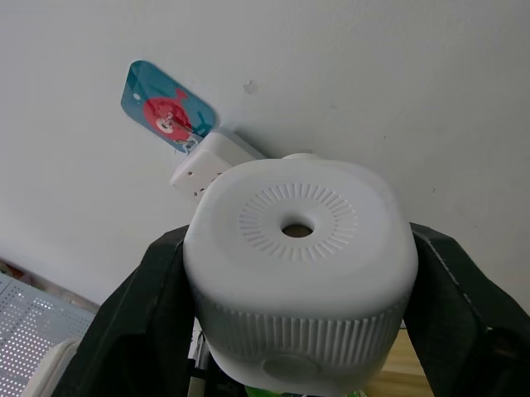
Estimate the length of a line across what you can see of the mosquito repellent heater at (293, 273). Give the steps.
Real size ≈ 4.9 cm
Edges: (185, 260), (412, 288)
Apparent size = √((412 − 185)² + (288 − 260)²) = 229 px
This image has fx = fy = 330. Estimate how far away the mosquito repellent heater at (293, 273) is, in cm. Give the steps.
Distance from the camera = focal length × real size / apparent size = 330 × 4.9 / 229 = 7.1 cm
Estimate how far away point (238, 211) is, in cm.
8.3
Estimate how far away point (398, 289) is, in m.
0.07
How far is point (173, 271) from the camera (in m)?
0.07
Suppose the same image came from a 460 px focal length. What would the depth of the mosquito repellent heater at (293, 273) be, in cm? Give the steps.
Distance from the camera = focal length × real size / apparent size = 460 × 4.9 / 229 = 9.8 cm
